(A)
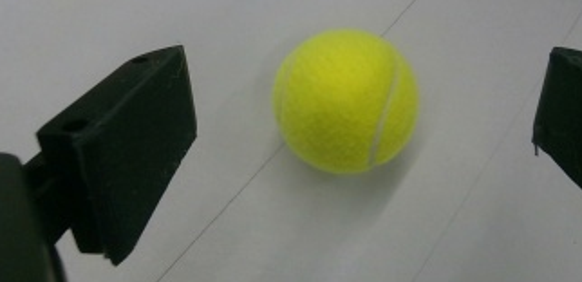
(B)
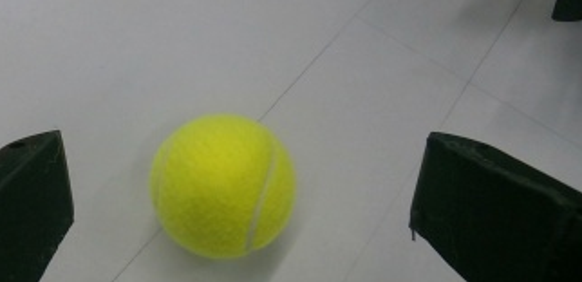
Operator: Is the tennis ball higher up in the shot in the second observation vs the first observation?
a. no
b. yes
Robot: a
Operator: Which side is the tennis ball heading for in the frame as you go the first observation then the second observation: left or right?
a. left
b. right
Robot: a
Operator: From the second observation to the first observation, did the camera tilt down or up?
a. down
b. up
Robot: a
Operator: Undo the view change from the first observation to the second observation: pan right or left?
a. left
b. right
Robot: a
